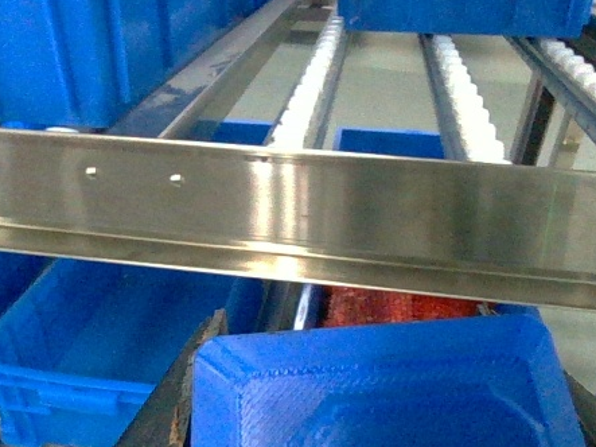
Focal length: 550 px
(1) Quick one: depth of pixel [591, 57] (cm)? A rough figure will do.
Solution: Maybe 68 centimetres.
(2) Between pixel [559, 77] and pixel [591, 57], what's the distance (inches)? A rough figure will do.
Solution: Somewhere around 4 inches.
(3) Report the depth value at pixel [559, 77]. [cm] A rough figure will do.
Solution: 61 centimetres from the camera.
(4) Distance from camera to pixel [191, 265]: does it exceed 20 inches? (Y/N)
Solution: N.
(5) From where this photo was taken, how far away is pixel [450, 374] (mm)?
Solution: It's 63 millimetres away.
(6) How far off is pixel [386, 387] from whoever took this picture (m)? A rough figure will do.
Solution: That's 0.06 metres.
